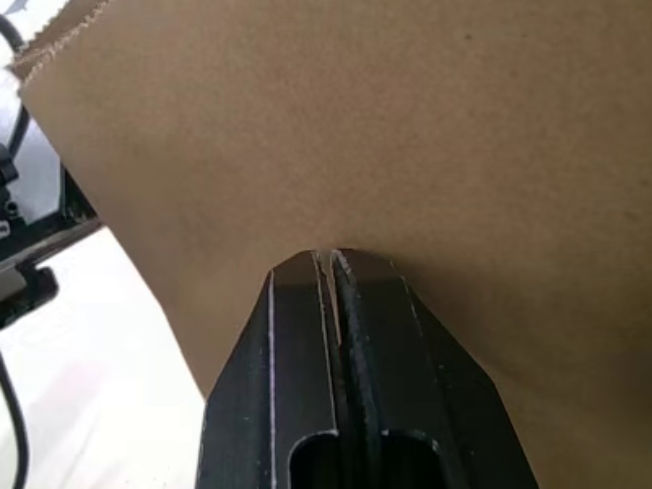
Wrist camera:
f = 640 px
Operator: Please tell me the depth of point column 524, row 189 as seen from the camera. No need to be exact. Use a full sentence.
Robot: The range from the camera to point column 524, row 189 is 82 millimetres.
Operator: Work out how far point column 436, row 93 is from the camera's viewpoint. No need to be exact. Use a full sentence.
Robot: In this image, the depth of point column 436, row 93 is roughly 82 millimetres.
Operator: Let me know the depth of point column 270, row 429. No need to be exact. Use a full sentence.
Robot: Relative to the camera, point column 270, row 429 sits at a depth of 64 millimetres.
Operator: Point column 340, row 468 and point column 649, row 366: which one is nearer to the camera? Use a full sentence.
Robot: Of point column 340, row 468 and point column 649, row 366, the one in front from the camera's view is point column 340, row 468.
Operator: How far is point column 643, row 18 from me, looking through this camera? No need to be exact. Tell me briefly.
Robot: The scene depth at point column 643, row 18 is 66 millimetres.
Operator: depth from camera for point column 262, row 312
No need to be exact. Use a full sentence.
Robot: The distance from the camera to point column 262, row 312 is 80 millimetres.
